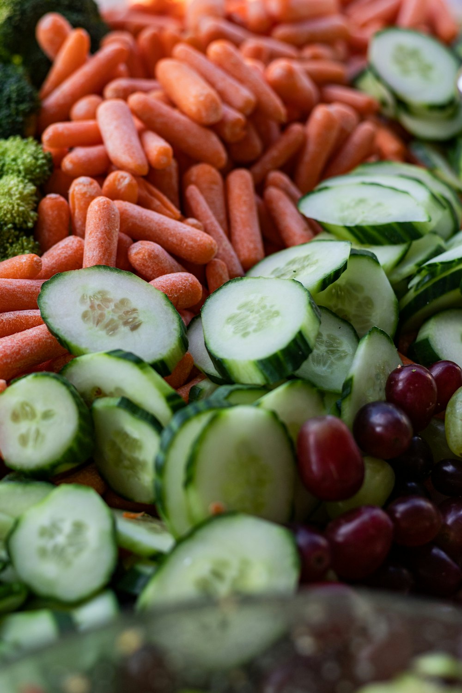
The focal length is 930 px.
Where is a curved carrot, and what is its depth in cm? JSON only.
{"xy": [101, 234], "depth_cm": 33.9}
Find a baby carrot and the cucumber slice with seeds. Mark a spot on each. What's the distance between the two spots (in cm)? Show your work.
Baby carrot: pixel (244, 218), depth ≈ 39.9 cm
Cucumber slice with seeds: pixel (113, 315), depth ≈ 30.8 cm
Offset across the image ≈ 6.3 cm
Depth offset = 39.9 − 30.8 = 9.1 cm
Total distance = √(offset across the image² + depth offset²) = √(6.3² + 9.1²) = 11.1 cm
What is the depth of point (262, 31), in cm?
51.1
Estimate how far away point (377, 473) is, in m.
0.285
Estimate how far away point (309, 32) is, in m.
0.511
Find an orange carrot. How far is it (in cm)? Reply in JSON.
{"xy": [166, 233], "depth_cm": 36.1}
